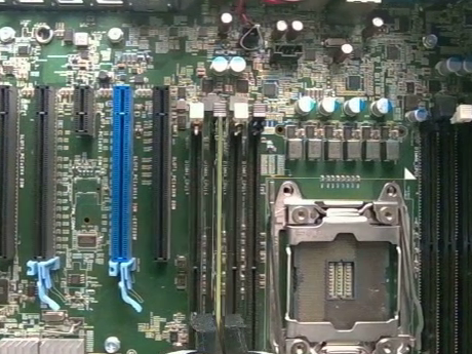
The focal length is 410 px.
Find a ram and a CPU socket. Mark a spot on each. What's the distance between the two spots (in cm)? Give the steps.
Ram: at (220, 219), depth ~ 21.4 cm
CPU socket: at (341, 277), depth ~ 21.6 cm
Difference across the image ~ 7.2 cm
Depth difference = 21.6 - 21.4 = 0.2 cm
Straight-line distance = sqrt(difference across the image**2 + depth difference**2) = sqrt(7.2**2 + 0.2**2) = 7.2 cm
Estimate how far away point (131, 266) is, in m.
0.210
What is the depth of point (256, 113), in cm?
20.0
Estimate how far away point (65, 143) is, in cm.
21.8
